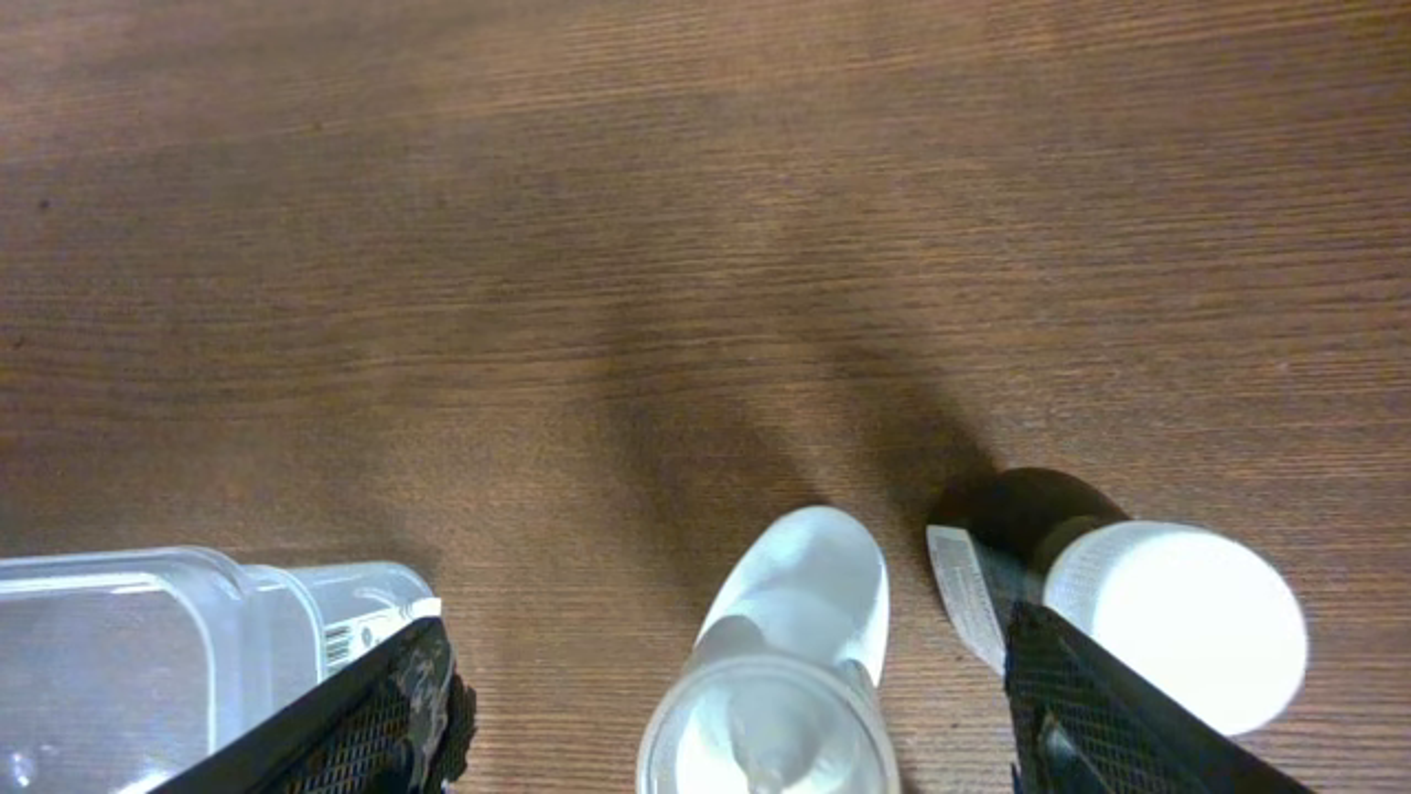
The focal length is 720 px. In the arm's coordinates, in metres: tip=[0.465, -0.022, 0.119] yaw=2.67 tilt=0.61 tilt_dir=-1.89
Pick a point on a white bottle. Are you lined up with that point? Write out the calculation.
White bottle: at (783, 649)
Where the gripper would land if lowered straight down: (697, 657)
Error right in the image: about 0.011 m
Error up in the image: about 0.002 m
Image right, in the arm's axes = (cos(yaw), sin(yaw)) = (cos(2.67), sin(2.67)) = (-0.891, 0.454)
Image up, in the arm's axes = (-sin(yaw), cos(yaw)) = (-0.454, -0.891)
Move = error right * image right + error up * image up = 0.011 * (-0.891, 0.454) + 0.002 * (-0.454, -0.891) = (-0.011, 0.003) m
New position = tip + move = (0.465, -0.022) + (-0.011, 0.003) = (0.454, -0.019) m
Length of the move = sqrt((-0.011)^2 + 0.003^2) = 0.011 m
Lined up (within 0.02 m)? 0.011 < 0.02, so yes
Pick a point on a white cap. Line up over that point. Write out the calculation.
White cap: at (1158, 618)
Where the gripper would land if lowered straight down: (697, 657)
Error right in the image: about 0.066 m
Error up in the image: about 0.005 m
Image right, in the arm's axes = (cos(yaw), sin(yaw)) = (cos(2.67), sin(2.67)) = (-0.891, 0.454)
Image up, in the arm's axes = (-sin(yaw), cos(yaw)) = (-0.454, -0.891)
Move = error right * image right + error up * image up = 0.066 * (-0.891, 0.454) + 0.005 * (-0.454, -0.891) = (-0.061, 0.026) m
New position = tip + move = (0.465, -0.022) + (-0.061, 0.026) = (0.404, 0.004) m
Length of the move = sqrt((-0.061)^2 + 0.026^2) = 0.066 m
Lined up before the move (within 0.02 m)? 0.066 >= 0.02, so no
